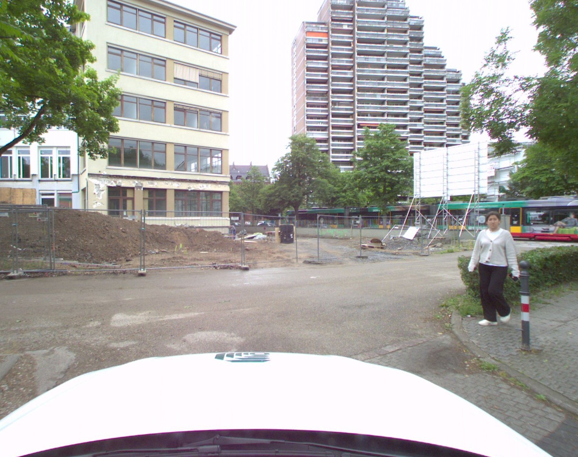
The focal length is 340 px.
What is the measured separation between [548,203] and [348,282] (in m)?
27.8

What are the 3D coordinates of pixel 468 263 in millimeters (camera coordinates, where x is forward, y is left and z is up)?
(5635, -2677, -529)

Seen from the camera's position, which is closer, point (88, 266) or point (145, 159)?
point (88, 266)

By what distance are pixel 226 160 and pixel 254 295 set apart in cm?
2757

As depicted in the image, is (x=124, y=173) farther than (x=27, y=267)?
Yes

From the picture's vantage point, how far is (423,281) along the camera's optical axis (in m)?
9.58

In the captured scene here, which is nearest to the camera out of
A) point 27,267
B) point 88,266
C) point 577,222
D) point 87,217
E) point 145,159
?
point 27,267

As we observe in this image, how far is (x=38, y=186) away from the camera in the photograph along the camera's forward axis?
94.1ft

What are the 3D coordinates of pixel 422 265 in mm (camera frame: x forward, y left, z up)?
(13506, -4829, -1367)

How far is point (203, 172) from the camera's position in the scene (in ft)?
104

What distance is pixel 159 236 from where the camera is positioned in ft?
61.7

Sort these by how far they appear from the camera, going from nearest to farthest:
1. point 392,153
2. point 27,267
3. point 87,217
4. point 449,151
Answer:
point 27,267 < point 87,217 < point 449,151 < point 392,153

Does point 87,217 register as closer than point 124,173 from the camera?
Yes

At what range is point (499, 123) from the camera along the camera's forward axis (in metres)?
7.80

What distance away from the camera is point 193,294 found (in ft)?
24.0

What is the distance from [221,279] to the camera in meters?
9.44

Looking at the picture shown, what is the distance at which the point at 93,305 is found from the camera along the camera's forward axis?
6.09 m

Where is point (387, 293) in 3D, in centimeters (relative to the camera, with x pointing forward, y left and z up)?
(786, -209, -142)

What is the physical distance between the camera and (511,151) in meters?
8.07

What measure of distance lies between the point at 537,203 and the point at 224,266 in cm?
2884

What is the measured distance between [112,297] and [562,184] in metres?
47.2

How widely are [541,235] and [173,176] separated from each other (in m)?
30.8

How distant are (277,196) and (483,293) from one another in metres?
39.7
